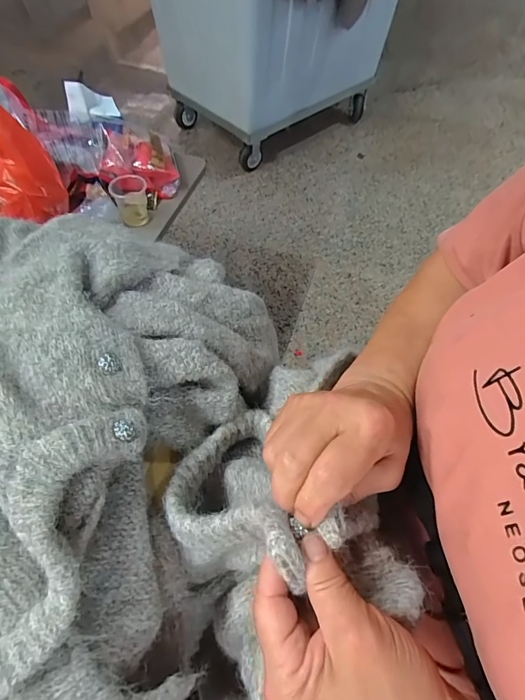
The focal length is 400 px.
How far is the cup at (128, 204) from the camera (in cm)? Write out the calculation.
Endpoints: (129, 174), (129, 227)
Real size ≈ 10.4 cm
Apparent size = 227 - 174 = 53 px
Distance from the camera = focal length * real size / apparent size = 400 * 10.4 / 53 = 78.5 cm
